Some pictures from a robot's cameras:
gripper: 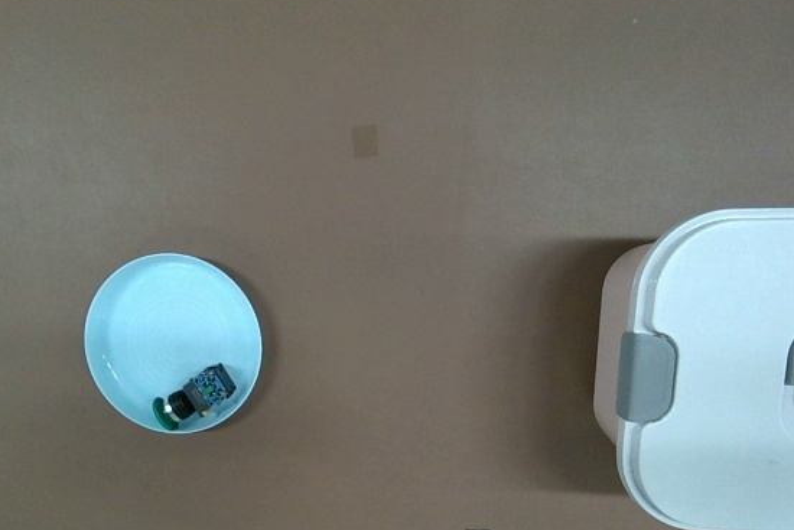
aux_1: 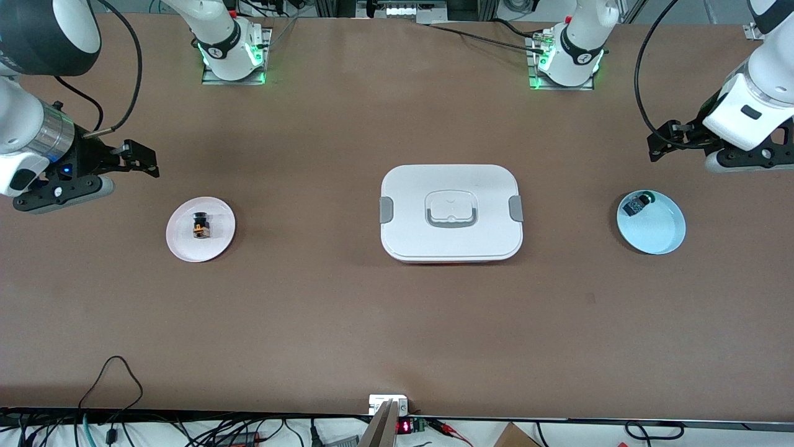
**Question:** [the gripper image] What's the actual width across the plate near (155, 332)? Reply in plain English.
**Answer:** I'd estimate 0.188 m.

